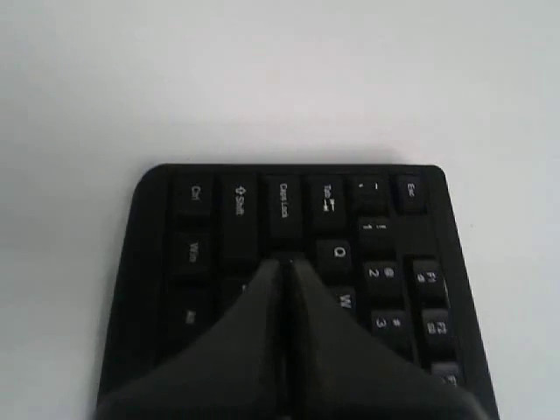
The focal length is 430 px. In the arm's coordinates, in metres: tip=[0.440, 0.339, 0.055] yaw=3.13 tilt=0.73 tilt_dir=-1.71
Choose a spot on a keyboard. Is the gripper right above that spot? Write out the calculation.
Keyboard: at (374, 227)
Going straight down, the gripper lands at: (261, 328)
Offset right in the image: about 0.045 m
Offset up in the image: about 0.041 m
Image right, in the arm's axes = (cos(yaw), sin(yaw)) = (cos(3.13), sin(3.13)) = (-1.000, 0.012)
Image up, in the arm's axes = (-sin(yaw), cos(yaw)) = (-0.012, -1.000)
Move = offset right * image right + offset up * image up = 0.045 * (-1.000, 0.012) + 0.041 * (-0.012, -1.000) = (-0.045, -0.040) m
Target = tip + move = (0.440, 0.339) + (-0.045, -0.040) = (0.395, 0.299) m
Length of the move = sqrt((-0.045)^2 + (-0.040)^2) = 0.060 m
Lined up (within 0.02 m)? 0.060 >= 0.02, so no
